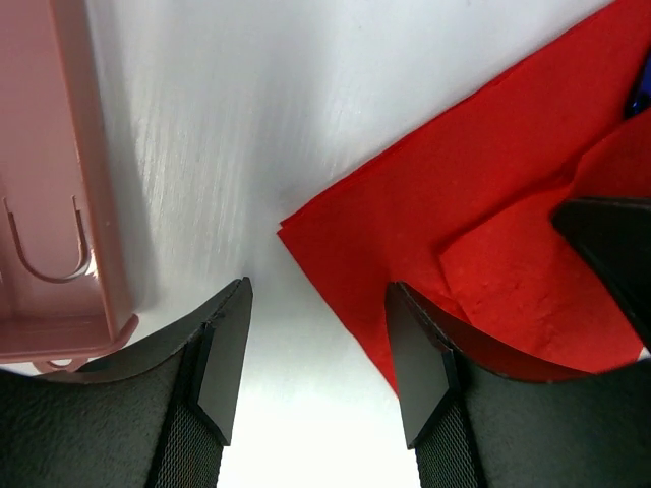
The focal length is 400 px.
the spot at [158, 357]/the spot at [412, 141] farther from lens: spot at [412, 141]
the spot at [471, 216] depth (from camera) (cm): 15.2
far object the spot at [58, 323] vs the spot at [428, 341]: spot at [58, 323]
viewer distance to the spot at [441, 202] (cm): 14.9
point-to-point distance the spot at [471, 216]–the spot at [58, 323] (cm): 15.6
